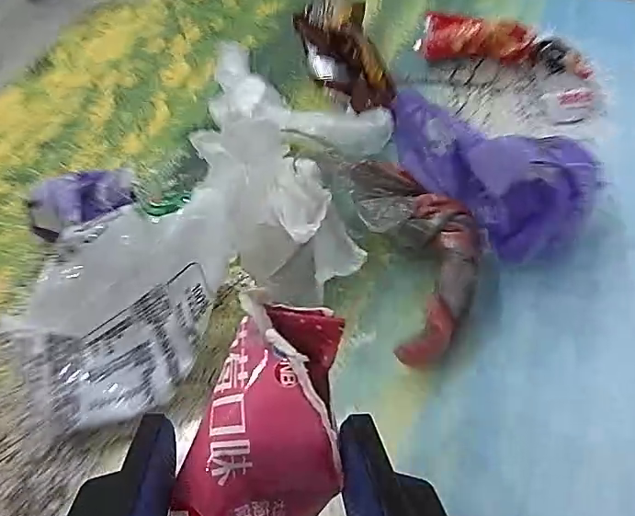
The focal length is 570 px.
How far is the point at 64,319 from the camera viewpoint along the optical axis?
200 millimetres

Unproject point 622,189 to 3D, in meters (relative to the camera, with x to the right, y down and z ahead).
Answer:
(0.134, -0.031, 0.222)

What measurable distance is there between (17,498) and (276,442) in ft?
0.480

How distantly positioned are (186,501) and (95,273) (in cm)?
12.2

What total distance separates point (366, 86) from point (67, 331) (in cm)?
17.8

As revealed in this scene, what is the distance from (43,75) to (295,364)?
0.400 metres

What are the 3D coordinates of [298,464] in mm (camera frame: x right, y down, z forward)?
(-3, 39, 103)

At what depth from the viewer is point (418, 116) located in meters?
0.225

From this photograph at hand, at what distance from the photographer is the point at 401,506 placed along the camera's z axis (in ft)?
0.284

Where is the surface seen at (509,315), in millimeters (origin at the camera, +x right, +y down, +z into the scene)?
(70, 20, 197)

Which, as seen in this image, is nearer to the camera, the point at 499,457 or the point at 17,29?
the point at 499,457

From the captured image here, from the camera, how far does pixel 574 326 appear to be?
0.619ft

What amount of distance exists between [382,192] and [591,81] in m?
0.156

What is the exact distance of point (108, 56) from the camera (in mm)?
394

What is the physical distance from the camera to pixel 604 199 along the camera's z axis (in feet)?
0.723

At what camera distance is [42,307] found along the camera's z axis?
0.201 meters

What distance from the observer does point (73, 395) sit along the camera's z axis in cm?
19.3

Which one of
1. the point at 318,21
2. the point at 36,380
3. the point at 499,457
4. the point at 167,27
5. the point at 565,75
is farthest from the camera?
the point at 167,27

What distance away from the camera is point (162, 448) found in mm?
104

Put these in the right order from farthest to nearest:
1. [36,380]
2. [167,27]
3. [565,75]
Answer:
[167,27], [565,75], [36,380]

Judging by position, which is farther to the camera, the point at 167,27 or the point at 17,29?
the point at 17,29

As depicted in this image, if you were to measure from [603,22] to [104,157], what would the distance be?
317 millimetres

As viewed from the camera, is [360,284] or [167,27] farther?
[167,27]
